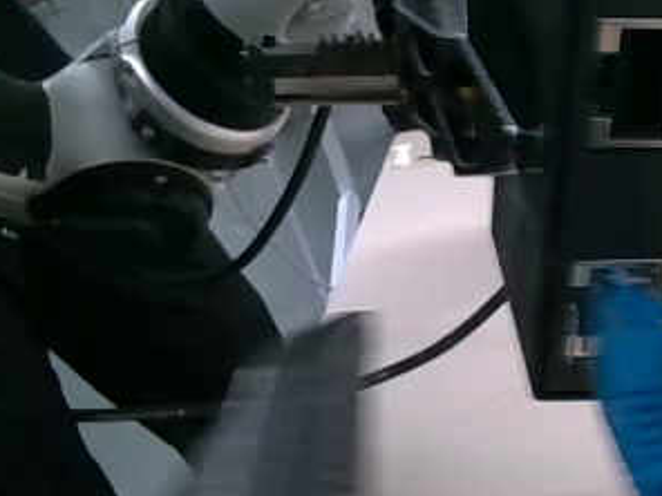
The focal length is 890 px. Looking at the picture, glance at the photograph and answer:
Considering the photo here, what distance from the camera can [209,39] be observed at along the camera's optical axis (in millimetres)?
310

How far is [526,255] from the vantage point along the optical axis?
0.124 m

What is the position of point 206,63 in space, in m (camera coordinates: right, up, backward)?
(-0.042, 0.063, -0.317)

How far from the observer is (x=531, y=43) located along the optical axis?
11.7 centimetres

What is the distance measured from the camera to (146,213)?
1.150ft

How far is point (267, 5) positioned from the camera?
290 mm

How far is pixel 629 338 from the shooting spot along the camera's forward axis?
0.084 m

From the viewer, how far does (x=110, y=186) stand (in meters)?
0.343

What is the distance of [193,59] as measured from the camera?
0.317 m

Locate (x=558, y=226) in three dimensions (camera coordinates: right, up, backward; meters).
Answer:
(0.030, 0.003, -0.114)

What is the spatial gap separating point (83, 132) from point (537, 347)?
0.823 feet

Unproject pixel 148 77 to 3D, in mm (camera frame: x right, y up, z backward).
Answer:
(-63, 60, -324)

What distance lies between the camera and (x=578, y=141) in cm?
10.9
